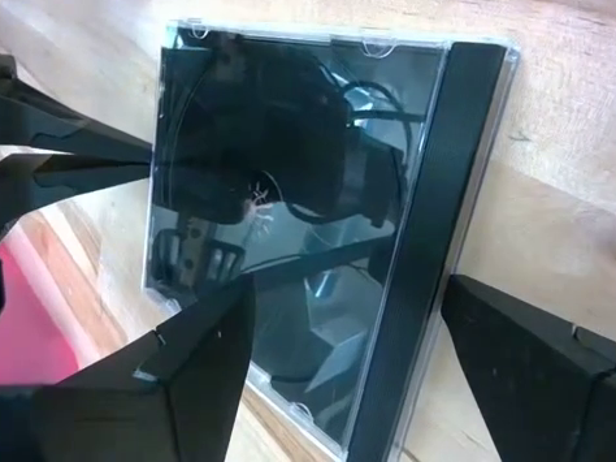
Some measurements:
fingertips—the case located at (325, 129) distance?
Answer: 1.9 inches
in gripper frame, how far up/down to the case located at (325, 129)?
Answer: up by 1.5 inches
